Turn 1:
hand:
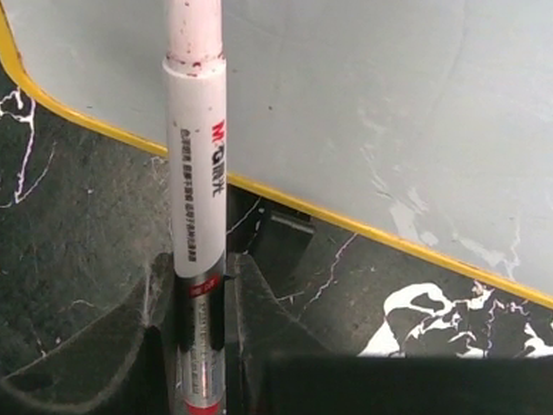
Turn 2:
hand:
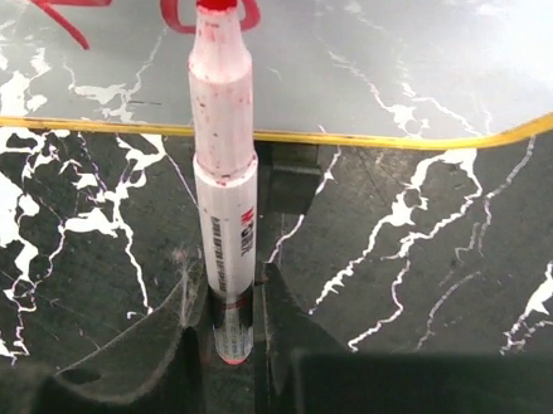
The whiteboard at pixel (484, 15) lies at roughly 7.0 centimeters from the camera.
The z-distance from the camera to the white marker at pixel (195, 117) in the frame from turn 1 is 9.8 centimeters.
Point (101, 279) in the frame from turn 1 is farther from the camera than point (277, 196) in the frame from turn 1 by 3.5 centimeters.
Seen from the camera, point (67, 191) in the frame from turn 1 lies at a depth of 20.5 centimeters.
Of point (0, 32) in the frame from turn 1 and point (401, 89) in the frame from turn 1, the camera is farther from point (0, 32) in the frame from turn 1.
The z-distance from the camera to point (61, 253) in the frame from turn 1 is 21.1 centimeters.
